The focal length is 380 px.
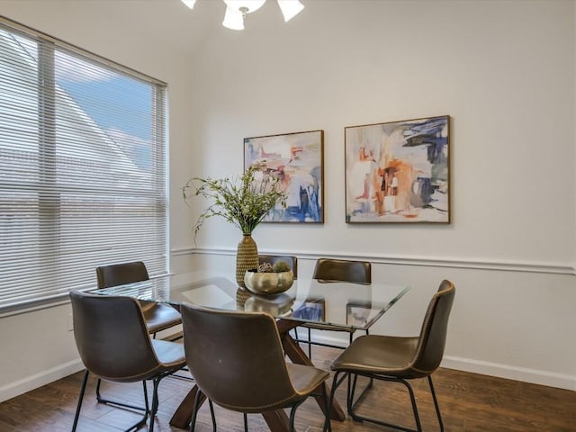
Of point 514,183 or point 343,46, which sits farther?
point 343,46

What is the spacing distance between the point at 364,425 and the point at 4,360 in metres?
2.35

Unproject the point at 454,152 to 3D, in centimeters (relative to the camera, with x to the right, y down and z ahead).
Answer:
(130, -49, 297)

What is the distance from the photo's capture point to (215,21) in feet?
12.9

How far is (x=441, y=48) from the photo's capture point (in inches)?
118

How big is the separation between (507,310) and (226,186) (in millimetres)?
2689

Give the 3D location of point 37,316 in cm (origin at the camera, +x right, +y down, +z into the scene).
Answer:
(-178, 71, 272)

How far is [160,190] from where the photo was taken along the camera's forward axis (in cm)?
383

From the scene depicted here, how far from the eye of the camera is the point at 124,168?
3428mm

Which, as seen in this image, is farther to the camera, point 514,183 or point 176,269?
point 176,269

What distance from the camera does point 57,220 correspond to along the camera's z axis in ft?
9.39

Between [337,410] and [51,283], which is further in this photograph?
[51,283]

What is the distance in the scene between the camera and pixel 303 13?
3.52 metres

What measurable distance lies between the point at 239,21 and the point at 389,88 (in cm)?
144

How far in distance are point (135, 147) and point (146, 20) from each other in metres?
1.15

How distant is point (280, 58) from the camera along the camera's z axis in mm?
3660

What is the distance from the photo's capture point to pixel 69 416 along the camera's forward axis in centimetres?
233

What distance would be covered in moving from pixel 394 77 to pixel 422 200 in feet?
3.43

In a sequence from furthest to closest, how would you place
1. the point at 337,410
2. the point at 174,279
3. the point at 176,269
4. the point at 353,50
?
the point at 176,269, the point at 353,50, the point at 174,279, the point at 337,410

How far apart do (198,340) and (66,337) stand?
1938 millimetres

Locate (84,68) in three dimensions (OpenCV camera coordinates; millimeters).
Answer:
(-1643, -1186, 3080)

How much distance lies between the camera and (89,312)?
5.90 ft

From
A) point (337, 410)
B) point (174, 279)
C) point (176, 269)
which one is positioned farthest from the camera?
point (176, 269)
